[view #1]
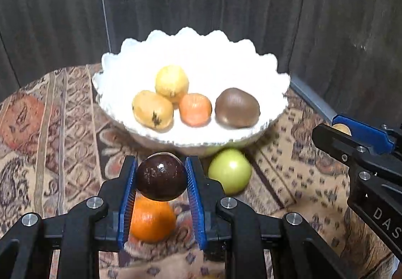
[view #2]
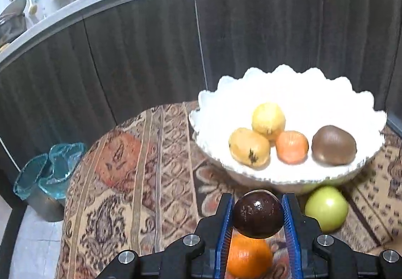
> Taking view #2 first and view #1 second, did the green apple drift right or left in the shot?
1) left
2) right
1) left
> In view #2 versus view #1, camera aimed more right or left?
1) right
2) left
2) left
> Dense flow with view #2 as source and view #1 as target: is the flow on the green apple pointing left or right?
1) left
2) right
1) left
